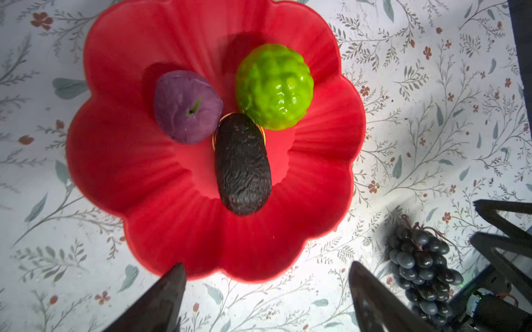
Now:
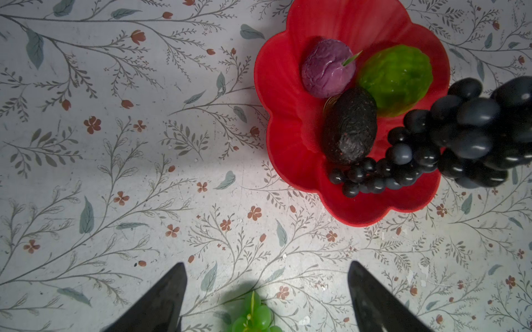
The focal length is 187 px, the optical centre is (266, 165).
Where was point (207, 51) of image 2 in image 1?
[20, 141]
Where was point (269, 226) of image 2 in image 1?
[198, 294]
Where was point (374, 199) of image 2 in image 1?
[290, 233]
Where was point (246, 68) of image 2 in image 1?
hidden
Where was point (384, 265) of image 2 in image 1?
[328, 264]
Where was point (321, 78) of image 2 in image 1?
[177, 133]
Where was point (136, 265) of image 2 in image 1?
out of view
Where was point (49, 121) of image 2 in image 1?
out of view
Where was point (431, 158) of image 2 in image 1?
moved
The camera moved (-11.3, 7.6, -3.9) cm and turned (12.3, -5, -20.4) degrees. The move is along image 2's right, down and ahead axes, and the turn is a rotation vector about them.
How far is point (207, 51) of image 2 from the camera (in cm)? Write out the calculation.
In image 1: (20, 141)
Lens distortion: small, but non-square pixels can throw off triangulation
Estimated depth: about 22.7 cm
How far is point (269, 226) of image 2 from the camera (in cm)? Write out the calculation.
In image 1: (198, 294)
Lens distortion: small, but non-square pixels can throw off triangulation
Estimated depth: about 22.8 cm
